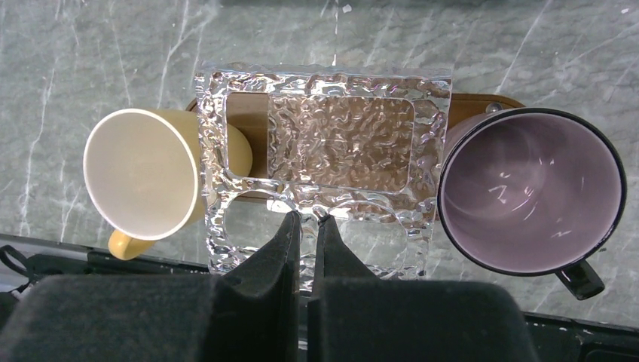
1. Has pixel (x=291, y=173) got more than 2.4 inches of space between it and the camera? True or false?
True.
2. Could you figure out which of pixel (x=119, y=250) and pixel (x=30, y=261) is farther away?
Pixel (x=30, y=261).
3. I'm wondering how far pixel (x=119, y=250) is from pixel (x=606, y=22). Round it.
15 inches.
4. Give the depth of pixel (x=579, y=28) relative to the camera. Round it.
9 inches.
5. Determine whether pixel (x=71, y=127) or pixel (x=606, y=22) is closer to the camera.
Pixel (x=606, y=22).
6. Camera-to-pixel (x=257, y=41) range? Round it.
12 inches.
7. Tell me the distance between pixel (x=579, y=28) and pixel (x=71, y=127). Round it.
19 inches.
